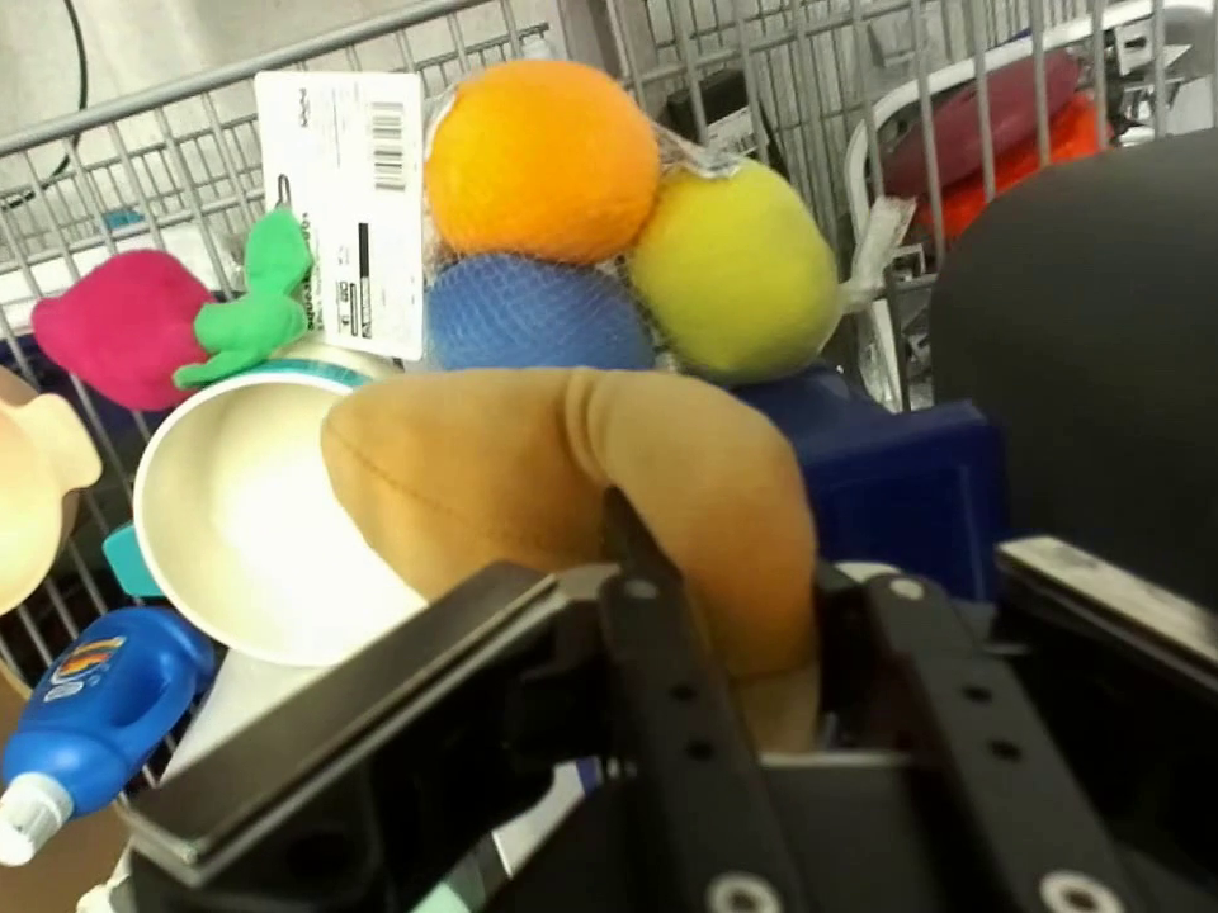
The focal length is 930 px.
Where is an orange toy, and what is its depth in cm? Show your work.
Position in the image: (544, 150)
Edges: (429, 152), (660, 169)
Size in the image = sqrt((660 - 429)**2 + (169 - 152)**2) = 232 px
Physical size ~ 7.9 cm
Distance = focal length * physical size / size in the image = 930 * 7.9 / 232 = 31.7 cm
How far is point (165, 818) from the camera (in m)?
0.085
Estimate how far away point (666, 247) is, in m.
0.321
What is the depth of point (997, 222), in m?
0.343
